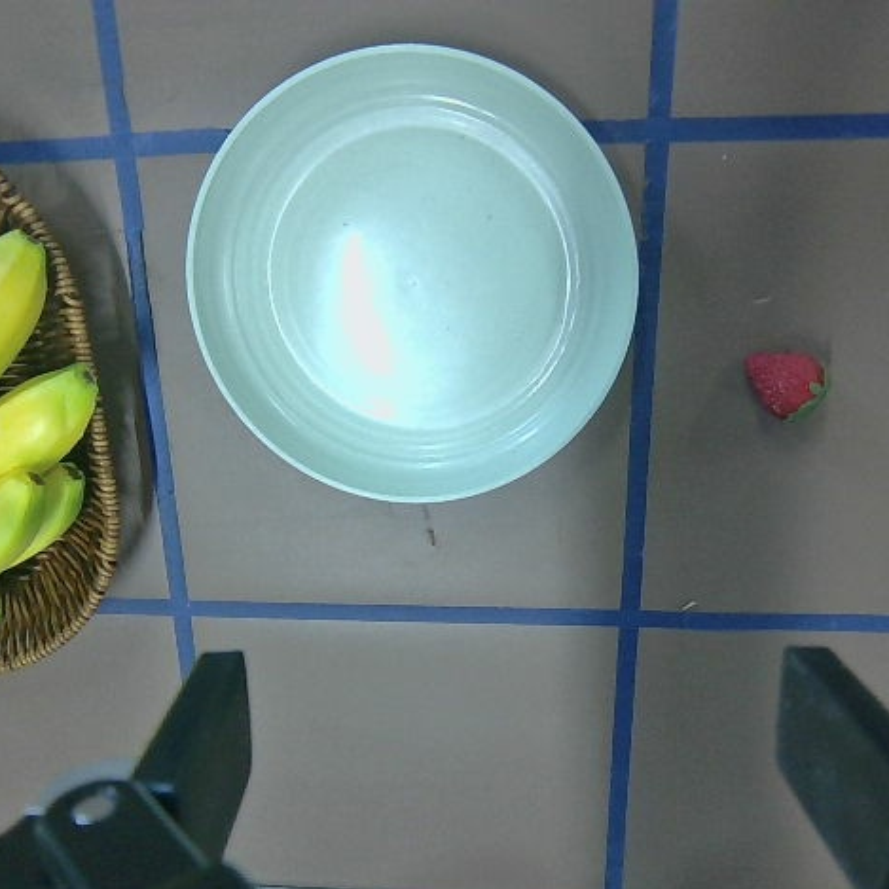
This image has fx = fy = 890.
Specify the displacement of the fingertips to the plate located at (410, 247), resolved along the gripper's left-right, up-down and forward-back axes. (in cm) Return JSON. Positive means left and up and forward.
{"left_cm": 3.5, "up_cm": 7.9, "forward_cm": 26.3}
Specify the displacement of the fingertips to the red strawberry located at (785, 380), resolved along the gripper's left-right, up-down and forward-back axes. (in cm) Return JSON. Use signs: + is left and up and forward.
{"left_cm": -13.0, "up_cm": 2.2, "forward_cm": 24.1}
